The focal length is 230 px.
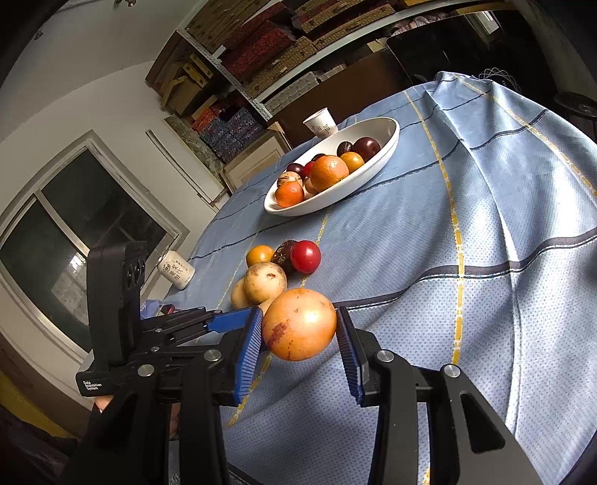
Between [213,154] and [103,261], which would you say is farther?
[213,154]

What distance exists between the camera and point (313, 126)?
1.642 ft

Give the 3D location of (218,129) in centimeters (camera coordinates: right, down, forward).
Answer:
(-64.6, -99.1, 154.5)

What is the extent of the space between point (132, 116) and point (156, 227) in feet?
3.125

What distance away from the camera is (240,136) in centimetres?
155.3

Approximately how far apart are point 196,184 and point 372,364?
5.956 feet

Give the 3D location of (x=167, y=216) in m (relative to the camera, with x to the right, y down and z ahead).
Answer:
(-0.950, -0.269, 1.435)

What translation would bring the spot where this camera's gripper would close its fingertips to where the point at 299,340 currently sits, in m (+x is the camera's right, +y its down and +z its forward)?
(-0.002, 0.004, -0.025)

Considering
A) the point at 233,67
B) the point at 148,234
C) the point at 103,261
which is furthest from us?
the point at 148,234

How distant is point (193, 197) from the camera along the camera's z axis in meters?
1.557

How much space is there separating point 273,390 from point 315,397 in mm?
46

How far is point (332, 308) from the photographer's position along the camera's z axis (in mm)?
118

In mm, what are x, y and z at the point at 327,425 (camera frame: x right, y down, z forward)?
(16, 105, 111)

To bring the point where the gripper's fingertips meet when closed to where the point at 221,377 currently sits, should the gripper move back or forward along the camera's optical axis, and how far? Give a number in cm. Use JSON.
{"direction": "back", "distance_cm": 6.1}

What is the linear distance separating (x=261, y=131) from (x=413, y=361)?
171.2 centimetres

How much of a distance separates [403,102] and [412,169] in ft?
1.165

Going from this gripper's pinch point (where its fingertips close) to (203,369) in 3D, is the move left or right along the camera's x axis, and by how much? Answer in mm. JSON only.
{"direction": "left", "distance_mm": 35}

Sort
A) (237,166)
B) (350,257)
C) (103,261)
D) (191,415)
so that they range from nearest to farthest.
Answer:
(191,415), (103,261), (350,257), (237,166)

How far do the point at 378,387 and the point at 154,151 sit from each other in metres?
1.873

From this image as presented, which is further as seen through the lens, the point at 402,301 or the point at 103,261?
the point at 402,301

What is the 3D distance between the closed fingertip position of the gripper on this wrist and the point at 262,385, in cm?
8.8

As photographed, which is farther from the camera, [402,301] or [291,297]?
[402,301]

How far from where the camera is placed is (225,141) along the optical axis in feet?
5.282

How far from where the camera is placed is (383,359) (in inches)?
2.93

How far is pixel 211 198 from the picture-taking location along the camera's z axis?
166.9cm

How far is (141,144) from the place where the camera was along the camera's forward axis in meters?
1.254

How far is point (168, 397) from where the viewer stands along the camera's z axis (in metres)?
0.059
